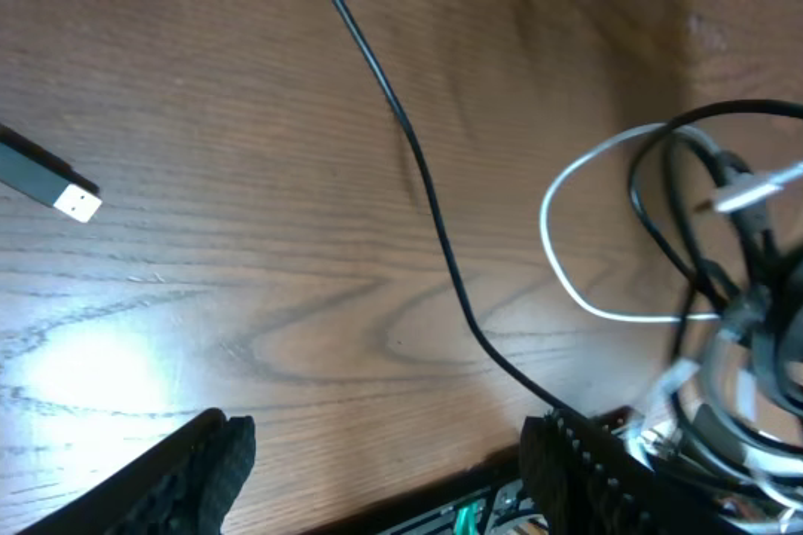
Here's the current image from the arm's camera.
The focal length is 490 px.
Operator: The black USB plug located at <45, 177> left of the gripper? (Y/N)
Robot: Y.
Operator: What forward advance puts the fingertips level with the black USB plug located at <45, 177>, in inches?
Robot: Roughly 4.4 inches ahead of the tips.
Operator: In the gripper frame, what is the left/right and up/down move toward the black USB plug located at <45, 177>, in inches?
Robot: You'd move 5.2 inches to the left and 0.9 inches up.
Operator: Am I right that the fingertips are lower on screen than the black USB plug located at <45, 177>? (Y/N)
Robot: Y.
